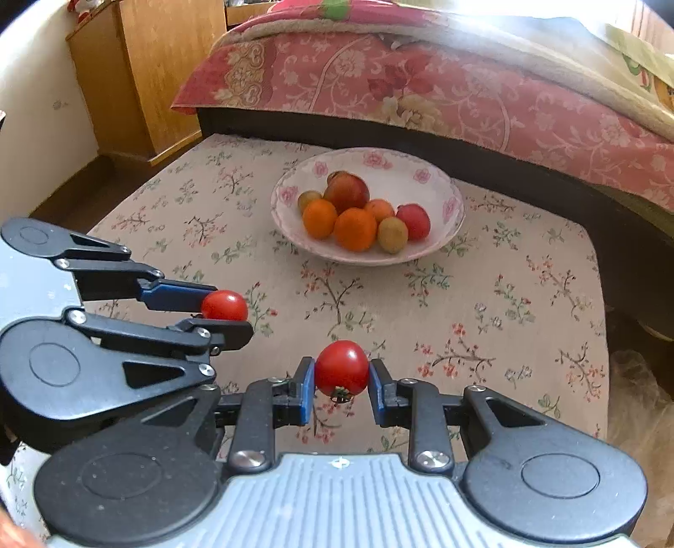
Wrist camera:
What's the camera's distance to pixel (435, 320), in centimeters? 23.3 cm
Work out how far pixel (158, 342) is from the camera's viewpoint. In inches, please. 4.3 in
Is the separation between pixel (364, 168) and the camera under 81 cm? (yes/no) yes
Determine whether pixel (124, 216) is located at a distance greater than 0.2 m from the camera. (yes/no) yes
